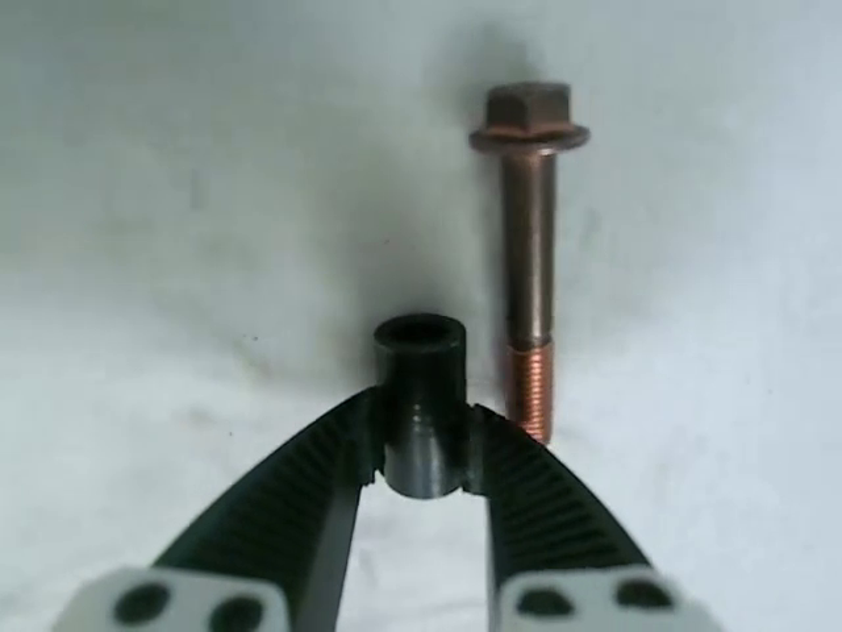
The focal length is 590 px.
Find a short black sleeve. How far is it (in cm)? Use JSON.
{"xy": [421, 360], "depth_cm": 12.4}
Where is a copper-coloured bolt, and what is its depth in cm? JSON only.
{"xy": [529, 252], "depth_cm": 13.3}
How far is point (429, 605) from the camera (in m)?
0.195
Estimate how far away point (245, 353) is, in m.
0.143
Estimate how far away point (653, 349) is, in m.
0.162
